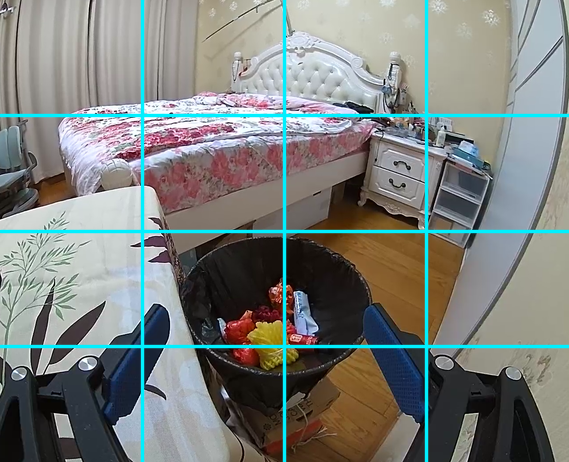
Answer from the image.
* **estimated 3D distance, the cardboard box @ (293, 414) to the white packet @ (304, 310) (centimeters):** 21.3
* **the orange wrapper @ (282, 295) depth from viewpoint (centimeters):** 46.8
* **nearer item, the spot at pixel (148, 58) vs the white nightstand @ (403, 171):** white nightstand @ (403, 171)
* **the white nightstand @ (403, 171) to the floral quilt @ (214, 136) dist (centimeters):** 126.9
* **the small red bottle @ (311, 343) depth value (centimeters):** 34.6
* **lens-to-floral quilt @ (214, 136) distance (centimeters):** 91.0
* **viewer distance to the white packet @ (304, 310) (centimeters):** 45.9
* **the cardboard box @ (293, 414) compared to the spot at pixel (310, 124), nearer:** cardboard box @ (293, 414)
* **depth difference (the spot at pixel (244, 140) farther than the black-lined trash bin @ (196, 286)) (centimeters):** 59.5
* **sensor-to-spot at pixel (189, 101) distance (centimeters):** 220.6
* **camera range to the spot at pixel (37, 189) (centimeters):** 190.6
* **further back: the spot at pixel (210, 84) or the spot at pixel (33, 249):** spot at pixel (210, 84)
